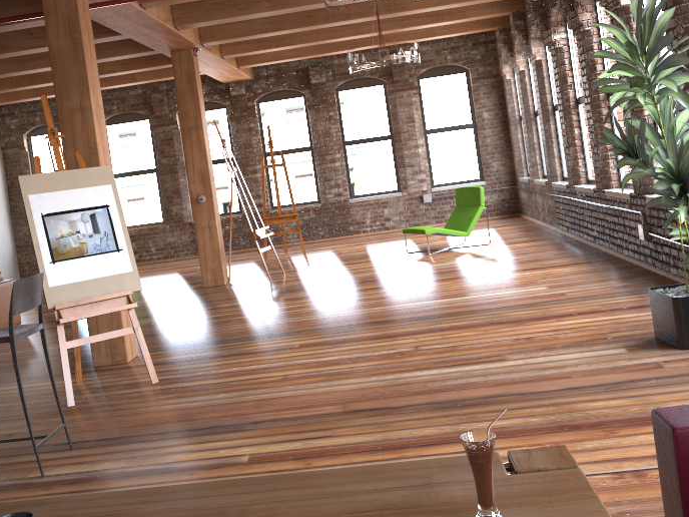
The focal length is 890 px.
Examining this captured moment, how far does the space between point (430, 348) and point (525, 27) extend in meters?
7.50

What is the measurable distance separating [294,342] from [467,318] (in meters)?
1.37

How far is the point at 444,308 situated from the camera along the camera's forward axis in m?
7.72

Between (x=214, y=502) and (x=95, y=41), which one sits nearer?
(x=214, y=502)

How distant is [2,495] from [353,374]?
7.55ft

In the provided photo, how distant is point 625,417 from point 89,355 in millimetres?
4881

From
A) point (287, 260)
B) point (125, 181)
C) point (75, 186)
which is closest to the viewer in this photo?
point (75, 186)

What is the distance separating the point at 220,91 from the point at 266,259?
12.2 feet

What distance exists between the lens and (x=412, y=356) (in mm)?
6062

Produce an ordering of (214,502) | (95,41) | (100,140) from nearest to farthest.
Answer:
(214,502) < (100,140) < (95,41)

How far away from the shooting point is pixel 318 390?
5.47 metres

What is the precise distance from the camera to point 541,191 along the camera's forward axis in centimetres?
1350

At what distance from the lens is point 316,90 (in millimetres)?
15769

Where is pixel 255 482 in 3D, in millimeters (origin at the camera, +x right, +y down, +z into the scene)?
(-231, 577, 2349)

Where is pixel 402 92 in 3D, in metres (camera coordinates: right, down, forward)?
(1.04, -2.98, 15.85)

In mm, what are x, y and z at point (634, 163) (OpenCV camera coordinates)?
(1729, -570, 5389)

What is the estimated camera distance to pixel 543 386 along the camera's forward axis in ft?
16.2

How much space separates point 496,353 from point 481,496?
398 centimetres

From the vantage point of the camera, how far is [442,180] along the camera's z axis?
16140 millimetres

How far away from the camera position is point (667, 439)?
2.29m

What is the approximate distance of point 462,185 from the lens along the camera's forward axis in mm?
15982

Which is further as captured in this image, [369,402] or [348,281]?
[348,281]

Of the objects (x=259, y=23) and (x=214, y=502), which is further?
(x=259, y=23)
